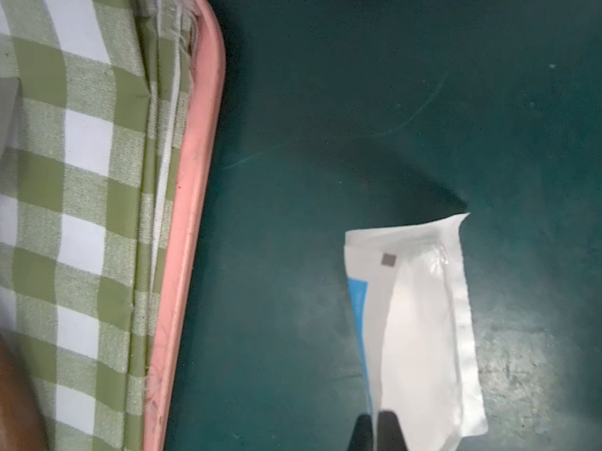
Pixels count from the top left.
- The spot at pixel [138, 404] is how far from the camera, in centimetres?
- It's 21.8 centimetres away.
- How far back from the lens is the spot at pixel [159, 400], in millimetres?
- Close to 208 millimetres.
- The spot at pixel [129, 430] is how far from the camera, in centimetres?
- The depth is 22.5 centimetres.
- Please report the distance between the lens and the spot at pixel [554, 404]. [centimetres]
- 15.4 centimetres from the camera.
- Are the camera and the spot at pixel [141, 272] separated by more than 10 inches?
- No.
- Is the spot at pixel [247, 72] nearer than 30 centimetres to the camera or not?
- Yes.
